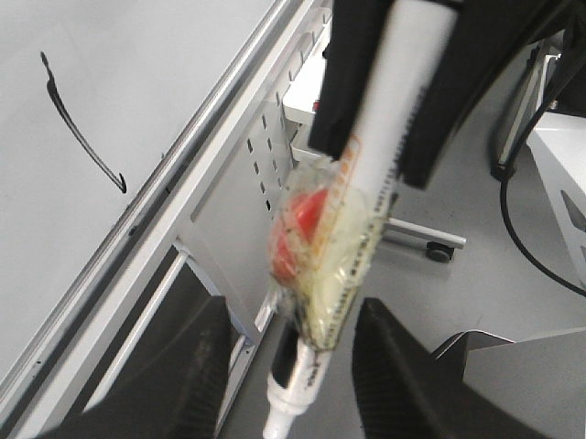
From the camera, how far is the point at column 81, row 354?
33.2 centimeters
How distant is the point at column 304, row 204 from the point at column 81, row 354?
29.5 centimeters
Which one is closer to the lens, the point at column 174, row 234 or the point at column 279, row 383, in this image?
the point at column 279, row 383
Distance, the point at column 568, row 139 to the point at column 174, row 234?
36.4 centimeters
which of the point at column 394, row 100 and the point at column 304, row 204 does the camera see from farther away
the point at column 304, row 204
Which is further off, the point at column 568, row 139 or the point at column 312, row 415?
the point at column 312, row 415
